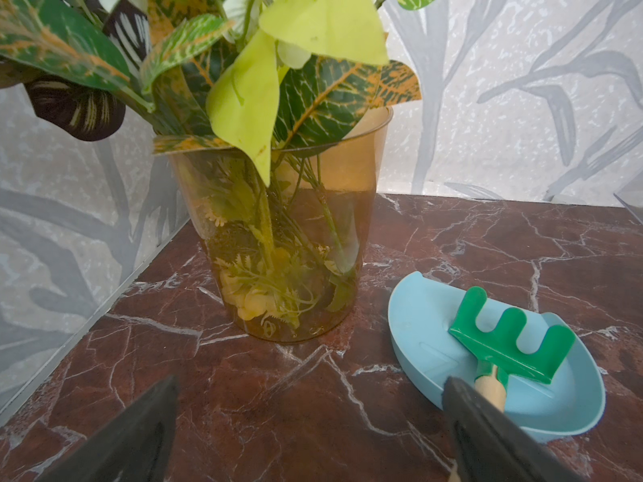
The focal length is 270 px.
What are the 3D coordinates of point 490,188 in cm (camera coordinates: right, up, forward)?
(27.7, 8.1, 46.1)

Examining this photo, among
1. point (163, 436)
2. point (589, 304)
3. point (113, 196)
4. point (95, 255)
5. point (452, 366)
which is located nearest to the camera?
point (163, 436)

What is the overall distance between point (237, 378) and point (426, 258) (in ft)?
0.778

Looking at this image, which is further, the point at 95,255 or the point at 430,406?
the point at 95,255

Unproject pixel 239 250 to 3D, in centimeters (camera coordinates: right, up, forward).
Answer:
(-5.6, -0.6, 18.2)

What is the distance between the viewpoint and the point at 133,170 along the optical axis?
36.6cm

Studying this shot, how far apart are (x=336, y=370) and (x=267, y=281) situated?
90mm

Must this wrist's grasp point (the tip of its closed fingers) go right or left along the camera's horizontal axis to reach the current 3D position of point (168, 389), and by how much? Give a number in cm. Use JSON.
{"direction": "left", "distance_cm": 4.6}

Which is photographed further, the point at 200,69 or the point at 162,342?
the point at 162,342

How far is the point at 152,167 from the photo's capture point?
0.401 meters

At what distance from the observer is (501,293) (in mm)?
287

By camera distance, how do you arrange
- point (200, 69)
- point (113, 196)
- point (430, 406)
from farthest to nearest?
point (113, 196) > point (430, 406) > point (200, 69)

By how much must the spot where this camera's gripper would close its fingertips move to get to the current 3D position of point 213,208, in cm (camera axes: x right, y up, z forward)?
(-6.2, 6.9, 6.8)

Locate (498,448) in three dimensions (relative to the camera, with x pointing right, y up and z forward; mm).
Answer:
(43, -48, 69)

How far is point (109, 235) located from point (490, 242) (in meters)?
0.485

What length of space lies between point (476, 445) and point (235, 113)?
12.7 centimetres

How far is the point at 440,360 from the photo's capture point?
0.226 metres

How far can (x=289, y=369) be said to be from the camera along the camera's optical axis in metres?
0.220

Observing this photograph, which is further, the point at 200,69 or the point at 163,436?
the point at 200,69

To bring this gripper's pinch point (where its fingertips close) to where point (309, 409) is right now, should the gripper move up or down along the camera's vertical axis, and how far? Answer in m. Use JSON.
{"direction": "down", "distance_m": 0.065}

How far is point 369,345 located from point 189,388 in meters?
0.149

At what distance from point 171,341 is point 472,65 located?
0.478 m

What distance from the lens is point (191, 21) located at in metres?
0.091

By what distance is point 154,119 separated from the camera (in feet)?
0.407

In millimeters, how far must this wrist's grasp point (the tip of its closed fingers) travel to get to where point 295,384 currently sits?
129

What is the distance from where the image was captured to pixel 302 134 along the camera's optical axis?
143 mm

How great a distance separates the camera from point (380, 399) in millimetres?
204
